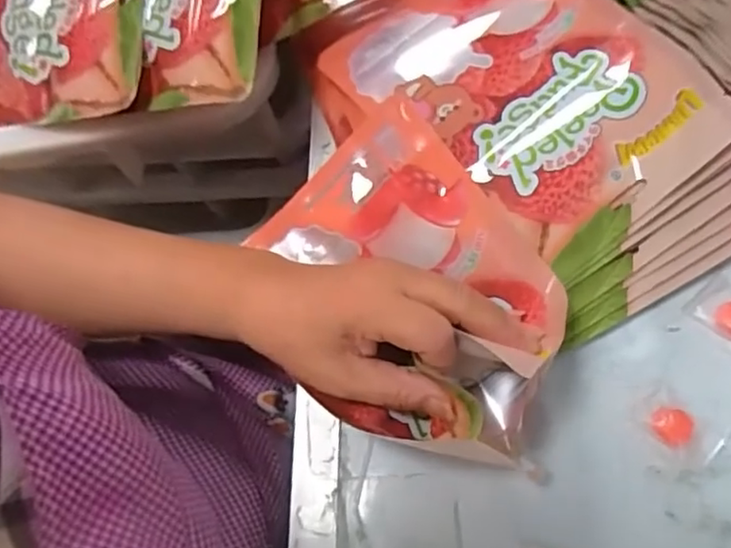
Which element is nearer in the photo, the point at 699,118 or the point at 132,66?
the point at 699,118

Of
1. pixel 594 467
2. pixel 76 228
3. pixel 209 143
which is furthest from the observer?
pixel 209 143

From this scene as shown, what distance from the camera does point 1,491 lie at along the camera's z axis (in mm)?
227

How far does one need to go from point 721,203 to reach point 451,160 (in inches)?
6.11

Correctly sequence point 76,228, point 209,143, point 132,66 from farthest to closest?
point 209,143 > point 132,66 > point 76,228

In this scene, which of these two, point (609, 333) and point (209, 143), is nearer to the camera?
point (609, 333)

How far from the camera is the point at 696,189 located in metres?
0.333

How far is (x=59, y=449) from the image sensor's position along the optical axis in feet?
0.775

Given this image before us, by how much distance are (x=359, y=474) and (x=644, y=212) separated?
210 millimetres

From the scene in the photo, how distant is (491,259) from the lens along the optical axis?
34.4 centimetres

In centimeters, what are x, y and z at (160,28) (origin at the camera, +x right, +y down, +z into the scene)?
(-11.3, -13.9, 41.2)

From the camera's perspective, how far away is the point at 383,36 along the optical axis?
421 mm

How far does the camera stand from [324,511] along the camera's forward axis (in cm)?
32.7

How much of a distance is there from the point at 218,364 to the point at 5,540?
0.711ft

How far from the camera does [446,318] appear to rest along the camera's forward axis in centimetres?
30.1

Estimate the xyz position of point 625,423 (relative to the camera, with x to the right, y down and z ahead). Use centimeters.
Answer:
(14.2, 8.2, 32.1)

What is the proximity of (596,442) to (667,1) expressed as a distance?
0.278m

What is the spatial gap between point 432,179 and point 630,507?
0.206 m

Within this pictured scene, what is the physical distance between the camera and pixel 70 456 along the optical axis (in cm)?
23.8

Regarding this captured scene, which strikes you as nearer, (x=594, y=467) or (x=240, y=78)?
(x=594, y=467)

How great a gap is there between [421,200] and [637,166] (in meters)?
0.120

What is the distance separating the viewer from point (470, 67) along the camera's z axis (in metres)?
0.385

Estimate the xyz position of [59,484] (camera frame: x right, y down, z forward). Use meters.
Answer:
(-0.102, 0.073, 0.232)
